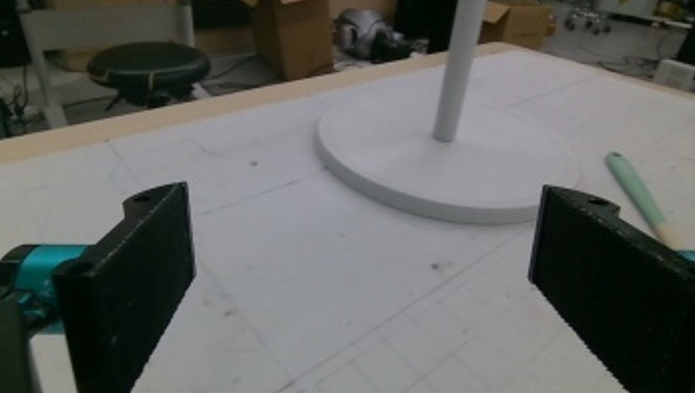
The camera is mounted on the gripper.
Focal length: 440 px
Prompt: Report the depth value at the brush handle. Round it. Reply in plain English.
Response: The brush handle is at a depth of 33 cm.

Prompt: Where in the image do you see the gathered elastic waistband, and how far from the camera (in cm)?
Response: I can't see the gathered elastic waistband here.

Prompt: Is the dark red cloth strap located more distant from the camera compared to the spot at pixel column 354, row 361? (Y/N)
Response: The camera can't see the dark red cloth strap from here.

